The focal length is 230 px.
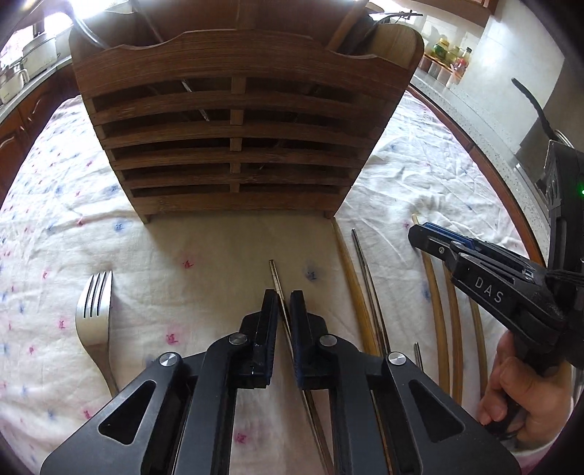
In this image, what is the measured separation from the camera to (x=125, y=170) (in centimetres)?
9.7

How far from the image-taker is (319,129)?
0.096 metres

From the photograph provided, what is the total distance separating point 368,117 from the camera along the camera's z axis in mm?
90

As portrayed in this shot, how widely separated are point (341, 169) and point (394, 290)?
0.090 m

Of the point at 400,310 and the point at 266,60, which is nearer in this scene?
the point at 266,60

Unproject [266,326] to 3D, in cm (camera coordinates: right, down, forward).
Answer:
(-0.6, 3.6, 8.9)

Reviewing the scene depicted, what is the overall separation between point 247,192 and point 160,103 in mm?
71

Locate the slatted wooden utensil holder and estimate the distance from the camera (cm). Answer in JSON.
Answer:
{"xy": [234, 164], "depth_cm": 10.9}

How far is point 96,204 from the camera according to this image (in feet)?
0.440

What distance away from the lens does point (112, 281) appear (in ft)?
0.365

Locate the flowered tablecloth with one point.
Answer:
(55, 219)

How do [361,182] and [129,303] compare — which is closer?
[129,303]

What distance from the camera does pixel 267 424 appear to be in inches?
3.50

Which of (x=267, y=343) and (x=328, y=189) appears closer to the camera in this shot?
(x=267, y=343)

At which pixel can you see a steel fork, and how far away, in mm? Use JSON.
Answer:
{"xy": [93, 314], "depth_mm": 89}

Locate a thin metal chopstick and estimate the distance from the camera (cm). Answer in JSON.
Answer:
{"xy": [275, 272], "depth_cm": 13.4}

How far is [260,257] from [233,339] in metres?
0.065

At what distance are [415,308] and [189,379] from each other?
0.149m

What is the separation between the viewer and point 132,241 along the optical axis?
12.7cm

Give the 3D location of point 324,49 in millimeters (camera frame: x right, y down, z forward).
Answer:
(16, -71, 61)

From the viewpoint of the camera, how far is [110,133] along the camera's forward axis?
0.074 m
